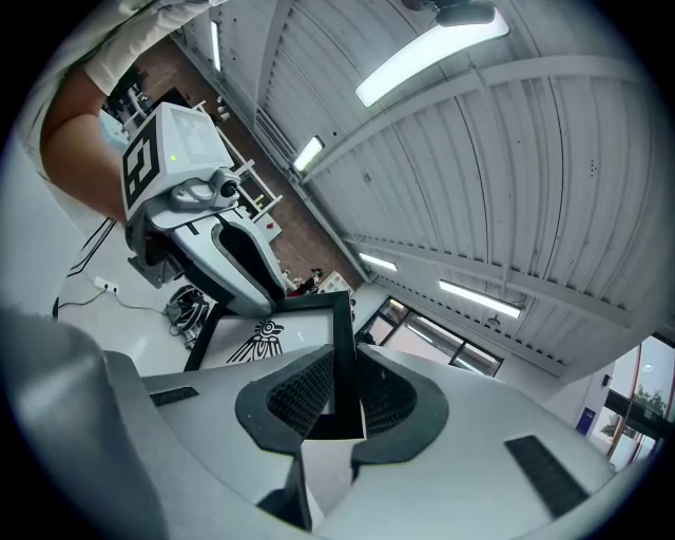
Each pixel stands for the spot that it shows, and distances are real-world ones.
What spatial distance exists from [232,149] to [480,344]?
6.87 meters

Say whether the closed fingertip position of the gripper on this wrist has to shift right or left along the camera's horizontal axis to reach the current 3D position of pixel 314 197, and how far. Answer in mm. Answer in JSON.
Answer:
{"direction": "left", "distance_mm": 729}

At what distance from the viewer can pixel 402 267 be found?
3.75 meters

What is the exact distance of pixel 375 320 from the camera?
15.912 feet

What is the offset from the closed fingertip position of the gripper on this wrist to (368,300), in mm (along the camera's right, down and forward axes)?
(890, 1020, 5145)

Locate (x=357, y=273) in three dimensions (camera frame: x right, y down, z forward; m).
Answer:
(0.519, 0.197, 5.592)

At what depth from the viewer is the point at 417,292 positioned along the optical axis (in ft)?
13.59

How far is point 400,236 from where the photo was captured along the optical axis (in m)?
2.86

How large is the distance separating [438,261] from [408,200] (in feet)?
3.29

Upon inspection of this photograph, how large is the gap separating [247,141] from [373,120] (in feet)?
12.52

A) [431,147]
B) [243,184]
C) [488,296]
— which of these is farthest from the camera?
[243,184]

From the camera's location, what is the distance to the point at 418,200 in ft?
6.38

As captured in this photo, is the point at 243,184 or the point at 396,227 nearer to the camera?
the point at 396,227

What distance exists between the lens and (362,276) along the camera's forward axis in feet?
17.82

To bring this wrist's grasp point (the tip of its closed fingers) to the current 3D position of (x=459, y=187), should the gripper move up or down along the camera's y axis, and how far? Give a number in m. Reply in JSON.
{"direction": "up", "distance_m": 0.904}

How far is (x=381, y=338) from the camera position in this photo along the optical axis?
14.233ft

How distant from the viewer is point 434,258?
228.7cm

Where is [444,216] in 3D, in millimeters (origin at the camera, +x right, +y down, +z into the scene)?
(1311, -661, 1794)

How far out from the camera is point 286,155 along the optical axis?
305.3 cm

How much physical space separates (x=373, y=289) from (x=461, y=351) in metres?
3.23

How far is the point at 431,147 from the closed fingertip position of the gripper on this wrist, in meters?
1.92

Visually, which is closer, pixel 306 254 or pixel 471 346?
pixel 471 346

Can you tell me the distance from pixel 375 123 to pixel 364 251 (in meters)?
3.55

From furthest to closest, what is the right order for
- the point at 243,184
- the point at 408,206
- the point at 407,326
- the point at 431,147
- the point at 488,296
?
the point at 407,326
the point at 243,184
the point at 408,206
the point at 488,296
the point at 431,147

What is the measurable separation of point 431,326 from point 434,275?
1.62 m

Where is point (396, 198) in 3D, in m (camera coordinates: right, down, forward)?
(0.808, -1.045, 2.226)

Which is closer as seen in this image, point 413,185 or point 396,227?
point 413,185
